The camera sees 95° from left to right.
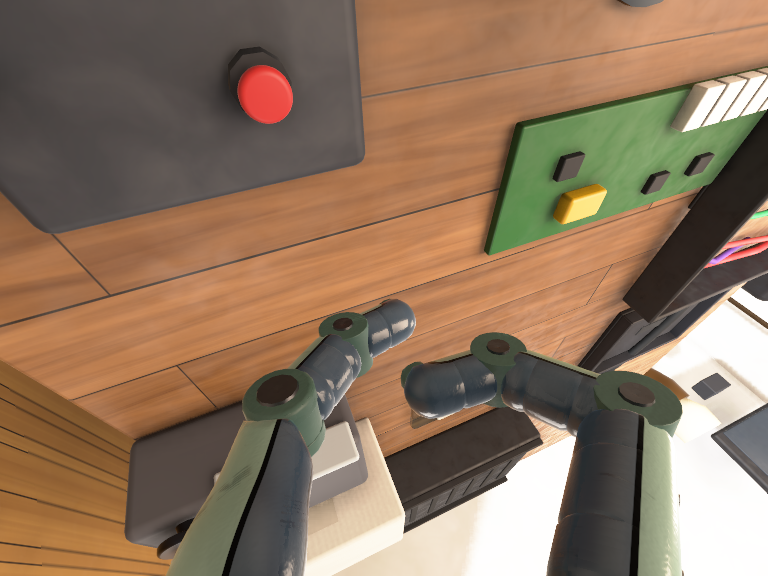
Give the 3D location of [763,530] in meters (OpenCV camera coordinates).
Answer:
(2.767, 1.768, 2.550)

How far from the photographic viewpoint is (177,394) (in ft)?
1.505

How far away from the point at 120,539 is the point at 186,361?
1.461 m

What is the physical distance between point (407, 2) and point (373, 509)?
28.29 inches

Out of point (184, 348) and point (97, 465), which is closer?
point (184, 348)

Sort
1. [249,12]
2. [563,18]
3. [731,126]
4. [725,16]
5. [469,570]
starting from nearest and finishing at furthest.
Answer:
[249,12]
[563,18]
[725,16]
[731,126]
[469,570]

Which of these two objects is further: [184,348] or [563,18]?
[184,348]

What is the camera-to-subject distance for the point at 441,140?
1.126 ft

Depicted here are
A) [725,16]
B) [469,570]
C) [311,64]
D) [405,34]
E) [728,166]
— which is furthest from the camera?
[469,570]

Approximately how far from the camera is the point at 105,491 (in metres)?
1.326

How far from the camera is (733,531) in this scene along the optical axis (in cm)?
255.0

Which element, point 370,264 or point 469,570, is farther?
point 469,570

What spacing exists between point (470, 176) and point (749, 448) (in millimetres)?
3471

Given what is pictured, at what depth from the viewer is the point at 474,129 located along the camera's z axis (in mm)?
349

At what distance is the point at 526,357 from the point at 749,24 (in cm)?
59.1

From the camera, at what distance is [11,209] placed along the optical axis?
24.7 cm

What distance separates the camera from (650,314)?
2.548ft

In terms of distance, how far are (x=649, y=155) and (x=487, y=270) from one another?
10.09 inches

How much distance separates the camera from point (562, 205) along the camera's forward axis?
1.484ft

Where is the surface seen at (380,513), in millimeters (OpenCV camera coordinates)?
(-6, 406, 630)

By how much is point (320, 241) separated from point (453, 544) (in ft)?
9.673

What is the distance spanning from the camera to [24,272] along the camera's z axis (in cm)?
28.0

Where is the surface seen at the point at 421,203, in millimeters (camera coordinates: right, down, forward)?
(42, -94, 390)
